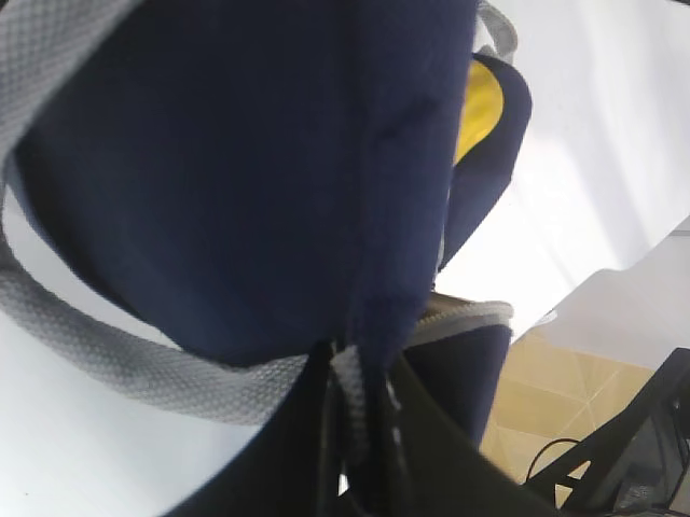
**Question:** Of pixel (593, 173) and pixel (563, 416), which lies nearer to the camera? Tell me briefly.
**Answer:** pixel (593, 173)

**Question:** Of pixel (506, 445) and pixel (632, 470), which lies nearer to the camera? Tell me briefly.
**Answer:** pixel (632, 470)

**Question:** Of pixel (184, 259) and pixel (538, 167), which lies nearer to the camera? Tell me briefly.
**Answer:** pixel (184, 259)

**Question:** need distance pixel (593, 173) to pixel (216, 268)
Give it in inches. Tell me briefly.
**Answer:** About 16.3 inches apart.

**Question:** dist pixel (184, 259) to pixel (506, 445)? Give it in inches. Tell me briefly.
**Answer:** I'd say 62.0 inches.

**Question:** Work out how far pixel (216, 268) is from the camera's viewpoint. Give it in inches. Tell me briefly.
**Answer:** Pixel (216, 268) sits about 5.4 inches away.

